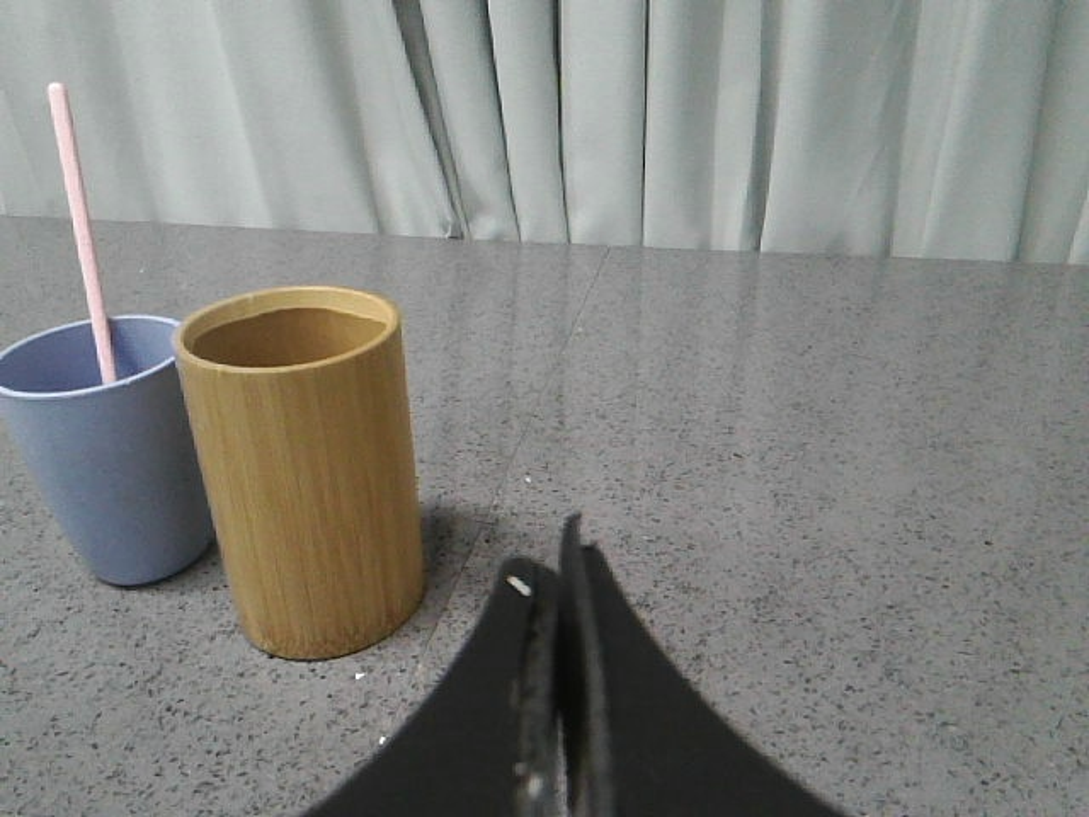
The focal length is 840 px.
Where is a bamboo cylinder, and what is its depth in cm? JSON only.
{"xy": [293, 370], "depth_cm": 28.1}
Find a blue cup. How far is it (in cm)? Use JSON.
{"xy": [108, 450], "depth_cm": 33.8}
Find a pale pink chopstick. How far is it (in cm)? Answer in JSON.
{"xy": [58, 94], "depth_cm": 37.7}
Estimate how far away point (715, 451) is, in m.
0.47
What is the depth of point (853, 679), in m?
0.32
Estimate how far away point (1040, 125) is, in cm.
68.5
